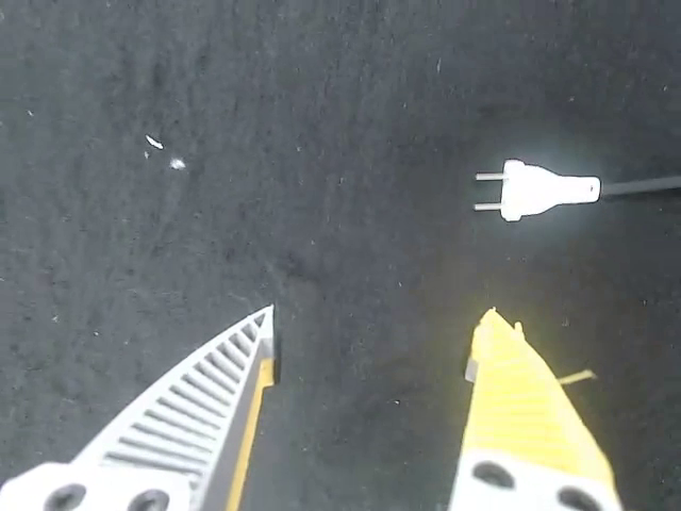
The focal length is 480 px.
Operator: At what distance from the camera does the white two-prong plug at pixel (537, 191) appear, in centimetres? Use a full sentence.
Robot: The range from the camera to the white two-prong plug at pixel (537, 191) is 20.4 centimetres.
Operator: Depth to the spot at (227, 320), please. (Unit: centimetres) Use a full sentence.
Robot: The spot at (227, 320) appears at a camera distance of 22.0 centimetres.
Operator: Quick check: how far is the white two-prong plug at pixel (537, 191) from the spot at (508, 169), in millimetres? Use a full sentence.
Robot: The segment joining the white two-prong plug at pixel (537, 191) and the spot at (508, 169) has a length of 16 millimetres.
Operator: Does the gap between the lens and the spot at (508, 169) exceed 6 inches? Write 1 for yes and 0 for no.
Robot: 1
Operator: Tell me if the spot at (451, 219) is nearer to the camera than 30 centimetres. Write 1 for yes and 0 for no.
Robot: 1
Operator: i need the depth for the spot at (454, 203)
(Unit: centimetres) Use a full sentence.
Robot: Looking through the camera, the spot at (454, 203) is about 20.6 centimetres away.
